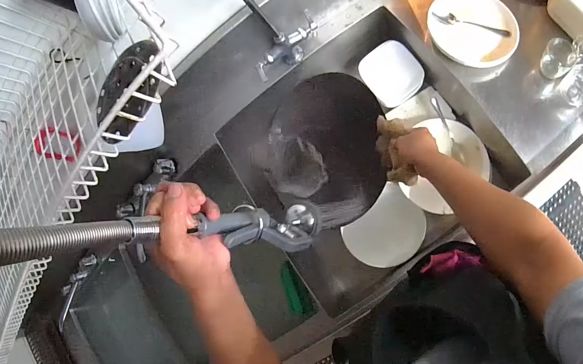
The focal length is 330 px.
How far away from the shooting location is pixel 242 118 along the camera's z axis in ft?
2.766

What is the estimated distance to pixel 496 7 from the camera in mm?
615

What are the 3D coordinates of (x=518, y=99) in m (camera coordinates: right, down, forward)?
(0.511, -0.200, 0.601)

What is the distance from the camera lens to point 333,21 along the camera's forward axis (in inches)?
30.39

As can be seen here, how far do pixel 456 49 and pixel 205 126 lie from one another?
0.647m

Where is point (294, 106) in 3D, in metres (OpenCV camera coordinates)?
(0.005, -0.215, 0.922)

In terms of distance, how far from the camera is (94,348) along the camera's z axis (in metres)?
0.982

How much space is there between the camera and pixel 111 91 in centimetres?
33.0

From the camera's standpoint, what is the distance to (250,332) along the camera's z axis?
36.6cm

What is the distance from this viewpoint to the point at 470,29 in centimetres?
65.2

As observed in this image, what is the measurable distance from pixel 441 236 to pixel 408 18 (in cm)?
57.3

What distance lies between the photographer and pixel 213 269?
324 mm

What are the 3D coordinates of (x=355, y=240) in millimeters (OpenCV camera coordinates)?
(167, 155, 838)

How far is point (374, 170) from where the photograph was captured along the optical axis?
76.4 centimetres

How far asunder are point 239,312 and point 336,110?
57.1cm
